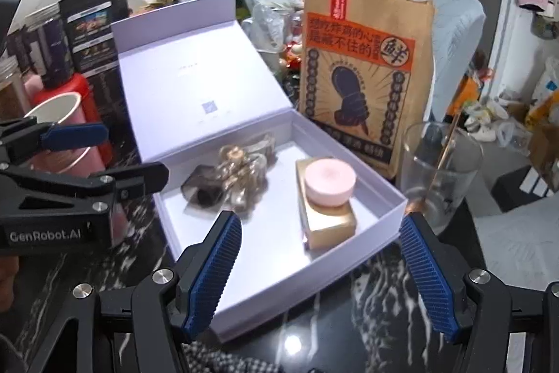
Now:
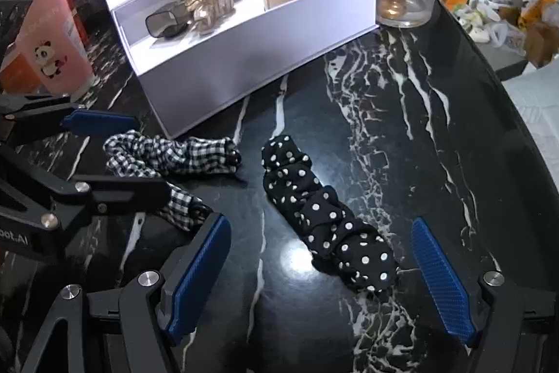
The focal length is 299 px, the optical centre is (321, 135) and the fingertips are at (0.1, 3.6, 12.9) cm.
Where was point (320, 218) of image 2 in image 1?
out of view
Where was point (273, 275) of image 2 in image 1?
out of view
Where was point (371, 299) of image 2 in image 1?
out of view
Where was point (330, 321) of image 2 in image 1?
out of view
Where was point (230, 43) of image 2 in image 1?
[277, 290]
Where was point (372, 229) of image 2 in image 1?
out of view
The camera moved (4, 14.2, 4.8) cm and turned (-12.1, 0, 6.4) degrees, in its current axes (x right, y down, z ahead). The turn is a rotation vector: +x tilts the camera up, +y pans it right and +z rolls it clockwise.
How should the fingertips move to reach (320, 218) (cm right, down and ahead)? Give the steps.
Match in image 1: out of view, so can't triangulate
Depth by eye ≈ 12.8 cm
Right of the camera = (x - centre x) · depth / focal length = (320 - 321) · 12.8 / 299 = 0.0 cm
Down from the camera = (y - centre y) · depth / focal length = (218 - 135) · 12.8 / 299 = 3.6 cm
Offset = (right, down, depth) - fingertips = (0.0, 3.6, 12.8) - (0.1, 3.6, 12.9) = (-0.1, 0.0, -0.1) cm
Between the fingers? yes
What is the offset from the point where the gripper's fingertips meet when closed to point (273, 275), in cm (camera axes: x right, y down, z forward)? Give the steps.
Match in image 1: out of view, so can't triangulate
Depth by eye ≈ 13.4 cm
Right of the camera ≈ -2.4 cm
Down from the camera ≈ 6.8 cm
Offset = (right, down, depth) - fingertips = (-2.4, 6.8, 13.4) - (0.1, 3.6, 12.9) = (-2.5, 3.2, 0.5) cm
Between the fingers? no
